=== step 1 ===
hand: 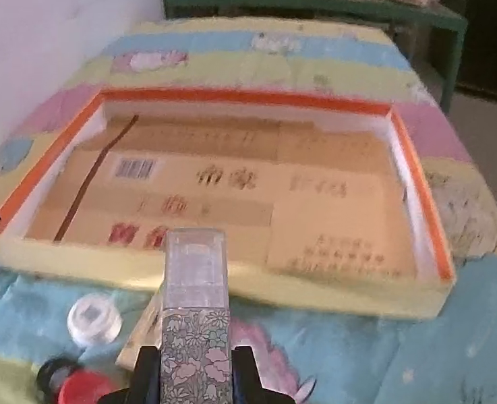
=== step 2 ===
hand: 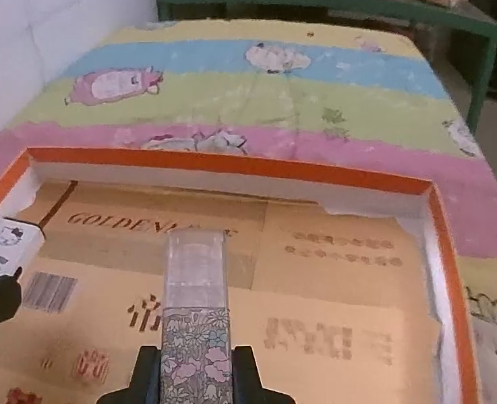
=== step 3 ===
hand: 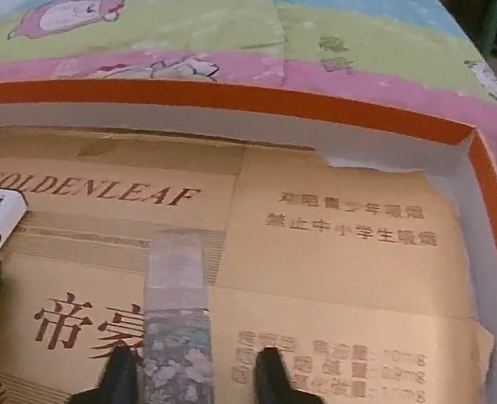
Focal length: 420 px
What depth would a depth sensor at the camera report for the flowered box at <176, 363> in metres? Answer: 0.107
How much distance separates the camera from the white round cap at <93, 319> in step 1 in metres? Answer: 0.212
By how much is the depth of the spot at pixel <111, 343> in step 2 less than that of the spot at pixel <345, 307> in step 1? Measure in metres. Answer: 0.036
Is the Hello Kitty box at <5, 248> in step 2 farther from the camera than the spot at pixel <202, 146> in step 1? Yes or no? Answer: no
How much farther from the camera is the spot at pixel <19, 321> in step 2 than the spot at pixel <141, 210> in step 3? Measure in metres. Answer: 0.031
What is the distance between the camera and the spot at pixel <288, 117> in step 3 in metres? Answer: 0.191
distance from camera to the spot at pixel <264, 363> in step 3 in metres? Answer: 0.110
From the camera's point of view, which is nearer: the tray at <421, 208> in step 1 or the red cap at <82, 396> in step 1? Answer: red cap
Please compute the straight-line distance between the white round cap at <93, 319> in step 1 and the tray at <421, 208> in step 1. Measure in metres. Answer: 0.229
